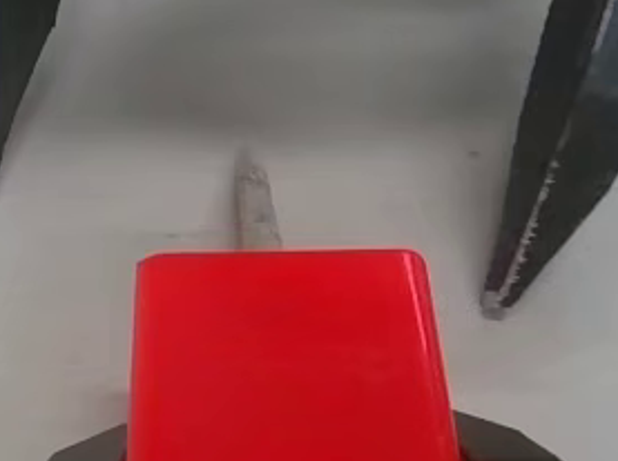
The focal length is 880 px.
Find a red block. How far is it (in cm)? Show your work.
Position in the image: (293, 401)
Opposite edges: (130, 435), (456, 435)
Span in the image = 456 - 130 = 326 px
Real span: about 2.9 cm
Depth = focal length * real span / span in the image = 880 * 2.9 / 326 = 7.8 cm
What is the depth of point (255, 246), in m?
0.128
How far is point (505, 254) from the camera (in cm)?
11.7
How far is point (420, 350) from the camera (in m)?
0.080
